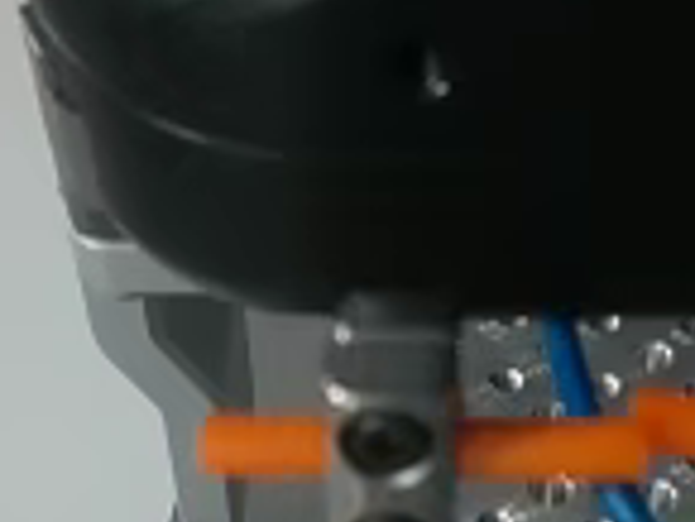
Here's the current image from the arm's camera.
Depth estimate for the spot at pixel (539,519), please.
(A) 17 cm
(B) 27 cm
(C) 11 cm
(B)
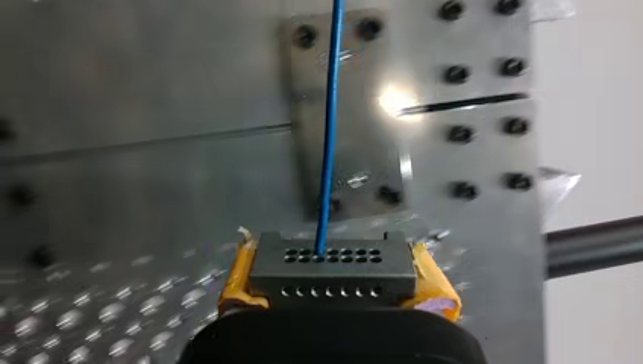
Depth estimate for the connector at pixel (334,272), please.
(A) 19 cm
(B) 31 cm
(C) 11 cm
(C)
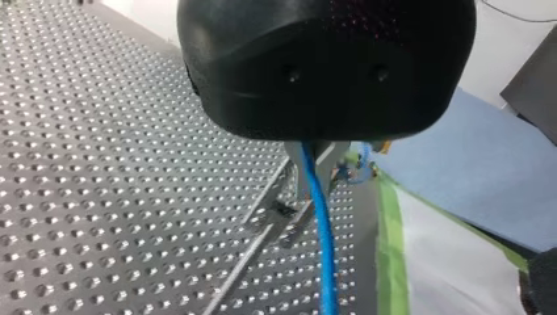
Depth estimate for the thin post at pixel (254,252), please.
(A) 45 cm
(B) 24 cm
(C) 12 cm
(B)
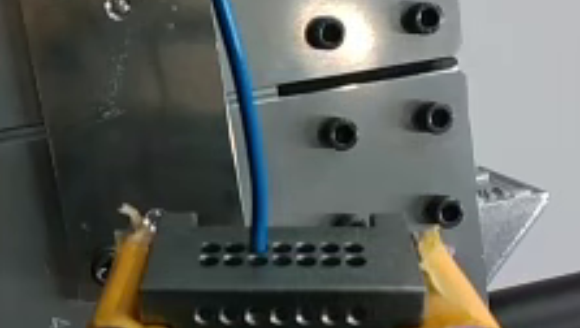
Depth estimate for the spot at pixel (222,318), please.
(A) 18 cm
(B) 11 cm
(B)
